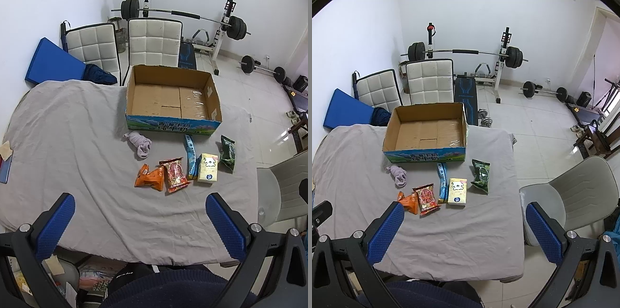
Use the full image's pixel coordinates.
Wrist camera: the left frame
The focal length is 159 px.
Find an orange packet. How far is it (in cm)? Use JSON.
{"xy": [149, 176], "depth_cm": 47.0}
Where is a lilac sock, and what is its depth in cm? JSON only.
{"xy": [139, 143], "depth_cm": 53.5}
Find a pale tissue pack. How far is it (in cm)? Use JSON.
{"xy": [208, 169], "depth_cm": 49.2}
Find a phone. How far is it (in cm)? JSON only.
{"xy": [5, 166], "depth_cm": 49.6}
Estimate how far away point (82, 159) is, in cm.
53.0
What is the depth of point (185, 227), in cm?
43.7
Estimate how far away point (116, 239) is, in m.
0.420
